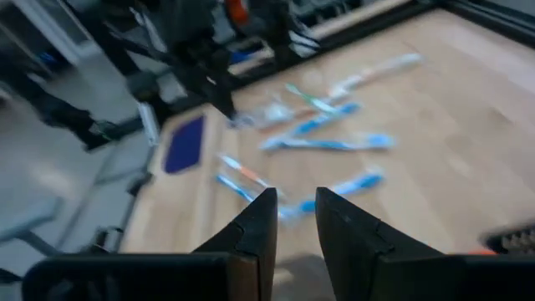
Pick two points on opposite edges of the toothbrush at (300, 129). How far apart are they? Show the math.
True size ~ 18.8 cm
Edge pixels: (261, 148), (357, 103)
Size in pixels = sqrt((357 - 261)**2 + (148 - 103)**2) = 106 px
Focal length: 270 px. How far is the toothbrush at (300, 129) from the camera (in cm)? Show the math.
Distance = focal length * true size / size in pixels = 270 * 18.8 / 106 = 47.9 cm
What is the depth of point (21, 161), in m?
3.624
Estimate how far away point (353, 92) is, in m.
0.505
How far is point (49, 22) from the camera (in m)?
4.465
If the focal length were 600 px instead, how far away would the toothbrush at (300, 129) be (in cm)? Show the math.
Distance = focal length * true size / size in pixels = 600 * 18.8 / 106 = 106.4 cm
